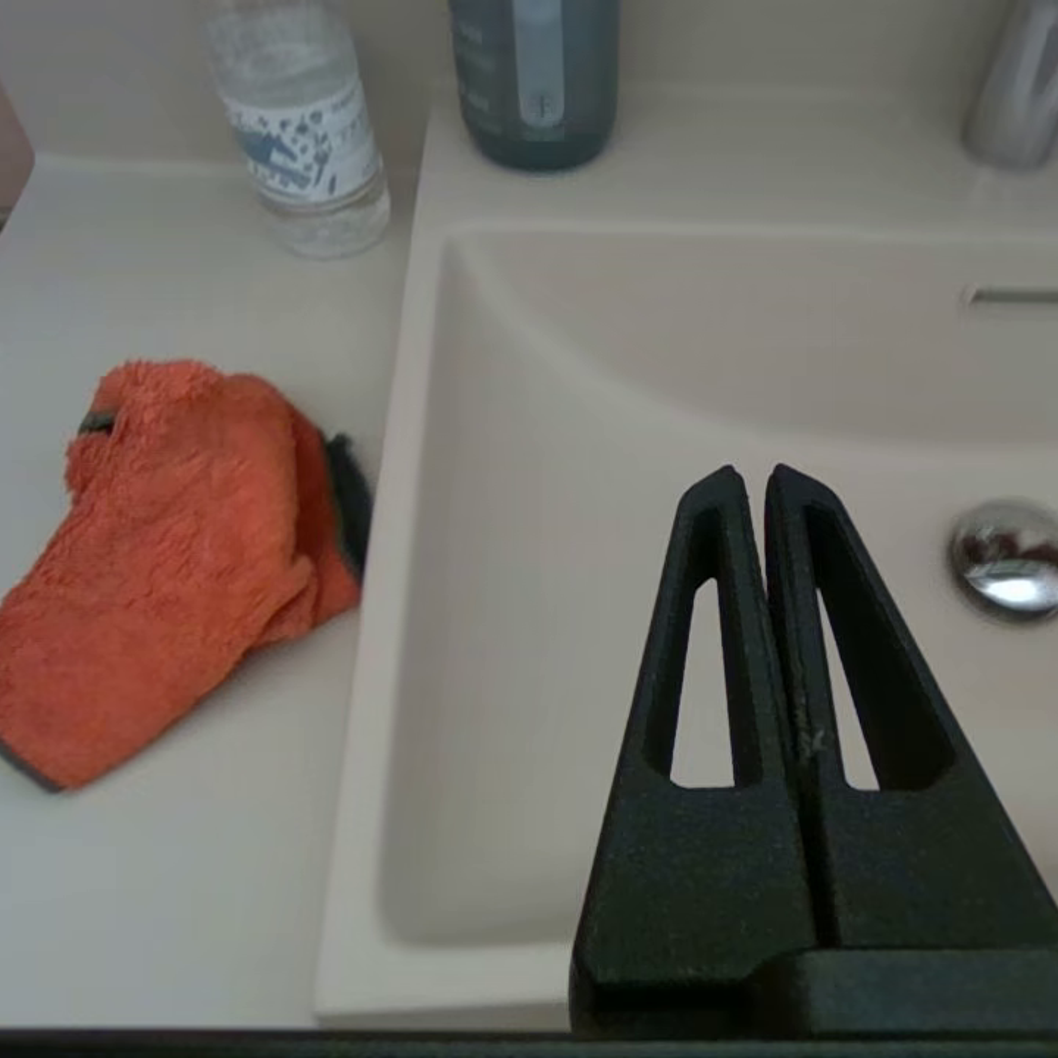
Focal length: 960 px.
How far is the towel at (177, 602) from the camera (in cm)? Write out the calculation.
Actual size ≈ 16.1 cm
Opposite edges: (98, 779), (275, 387)
Size in pixels = √((275 − 98)² + (779 − 387)²) = 430 px
Depth = focal length × actual size / size in pixels = 960 × 16.1 / 430 = 35.9 cm
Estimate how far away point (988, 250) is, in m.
0.468
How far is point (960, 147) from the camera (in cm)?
50.6
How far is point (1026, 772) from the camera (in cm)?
43.9
